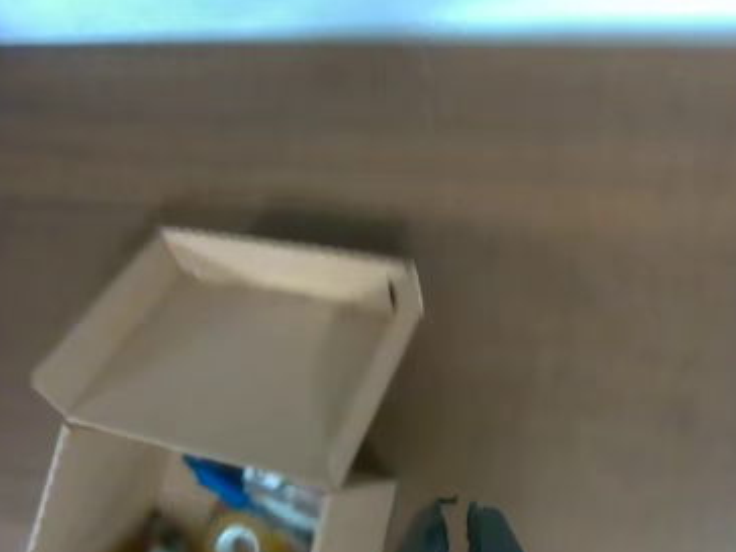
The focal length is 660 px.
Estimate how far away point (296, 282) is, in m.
0.457
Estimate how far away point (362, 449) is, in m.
0.458
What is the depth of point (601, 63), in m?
0.470
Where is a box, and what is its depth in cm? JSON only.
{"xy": [227, 360], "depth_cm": 42.3}
